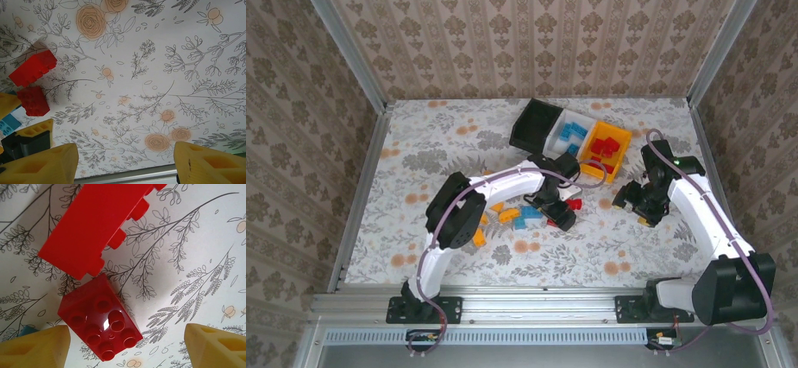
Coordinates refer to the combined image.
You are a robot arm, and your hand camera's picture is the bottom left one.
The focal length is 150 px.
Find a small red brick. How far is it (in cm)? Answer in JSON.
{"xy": [100, 322], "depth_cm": 8.7}
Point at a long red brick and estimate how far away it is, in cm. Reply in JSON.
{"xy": [92, 226], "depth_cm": 5.7}
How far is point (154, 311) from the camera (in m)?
0.12
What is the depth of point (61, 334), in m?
0.08
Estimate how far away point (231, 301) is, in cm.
13.2
